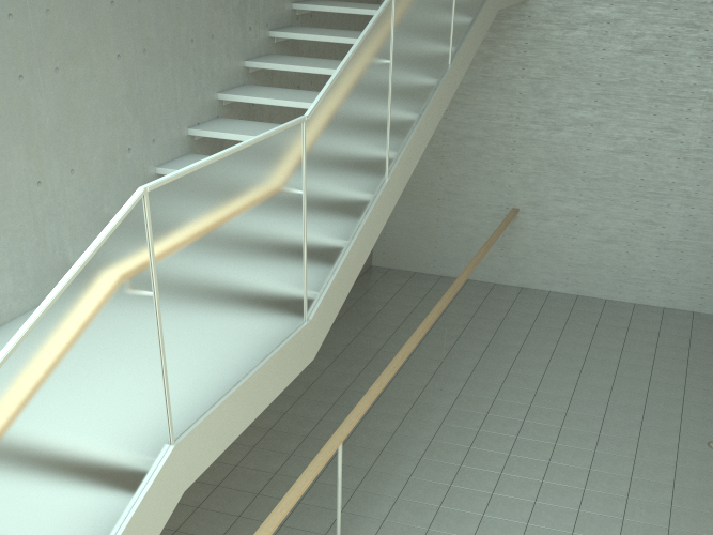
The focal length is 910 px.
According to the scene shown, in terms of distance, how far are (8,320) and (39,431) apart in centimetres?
244

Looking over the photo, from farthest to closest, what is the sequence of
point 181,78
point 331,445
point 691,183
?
point 691,183
point 181,78
point 331,445

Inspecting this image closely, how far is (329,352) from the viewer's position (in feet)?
29.7

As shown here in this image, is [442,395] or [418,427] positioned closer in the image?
[418,427]

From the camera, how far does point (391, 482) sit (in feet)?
22.1

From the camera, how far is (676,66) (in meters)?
9.99

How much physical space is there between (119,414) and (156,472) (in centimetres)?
39

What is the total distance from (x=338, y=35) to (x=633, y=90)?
3590 millimetres

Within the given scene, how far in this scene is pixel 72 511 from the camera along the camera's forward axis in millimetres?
3128

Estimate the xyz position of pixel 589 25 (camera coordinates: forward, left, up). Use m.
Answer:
(10.17, -2.30, 2.24)

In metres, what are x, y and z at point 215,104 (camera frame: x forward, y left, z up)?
(7.40, 1.02, 1.10)

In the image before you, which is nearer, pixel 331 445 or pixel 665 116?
pixel 331 445

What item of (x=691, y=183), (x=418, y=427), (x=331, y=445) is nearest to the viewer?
(x=331, y=445)

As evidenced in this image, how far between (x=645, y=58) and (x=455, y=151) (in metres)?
2.10

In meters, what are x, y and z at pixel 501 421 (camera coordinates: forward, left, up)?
(7.75, -1.24, -1.25)

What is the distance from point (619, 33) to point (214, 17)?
4.57 meters

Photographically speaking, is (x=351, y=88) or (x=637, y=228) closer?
(x=351, y=88)

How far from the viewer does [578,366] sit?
8912 mm

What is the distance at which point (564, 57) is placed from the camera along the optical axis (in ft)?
33.9

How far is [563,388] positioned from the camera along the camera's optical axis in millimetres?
8412

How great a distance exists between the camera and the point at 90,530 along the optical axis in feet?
10.6

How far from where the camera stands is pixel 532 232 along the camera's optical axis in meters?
10.9

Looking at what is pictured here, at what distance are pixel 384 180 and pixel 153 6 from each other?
5.76 feet
